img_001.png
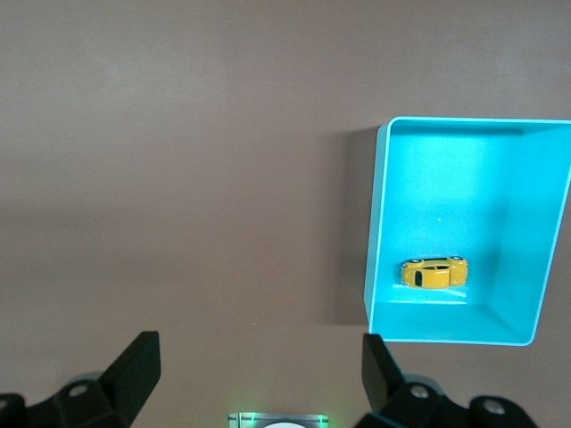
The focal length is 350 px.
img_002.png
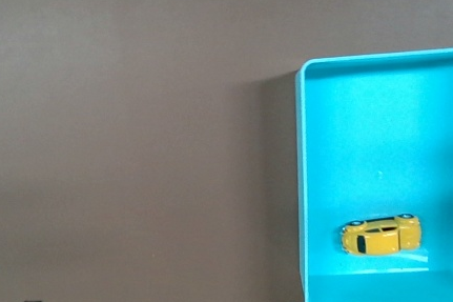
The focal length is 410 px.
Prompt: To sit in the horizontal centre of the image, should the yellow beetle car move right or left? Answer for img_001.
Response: Left.

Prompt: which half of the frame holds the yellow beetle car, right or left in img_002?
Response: Right.

